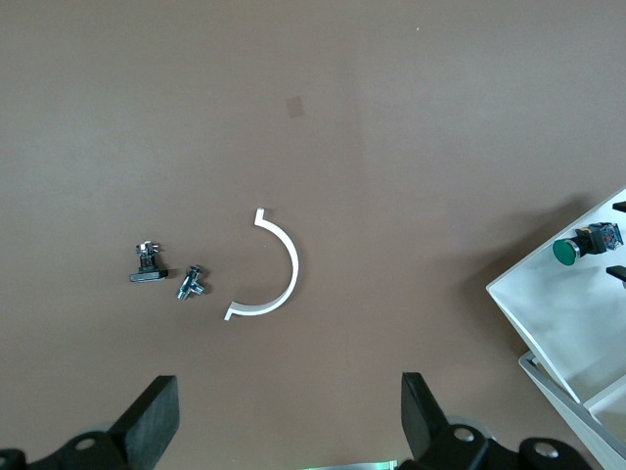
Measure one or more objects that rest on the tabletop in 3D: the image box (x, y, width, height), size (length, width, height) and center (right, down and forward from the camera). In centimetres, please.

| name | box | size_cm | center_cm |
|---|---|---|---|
| white curved plastic part | [224, 208, 75, 112] | [19.2, 9.5, 1.7] | [-7.4, 6.3, 62.5] |

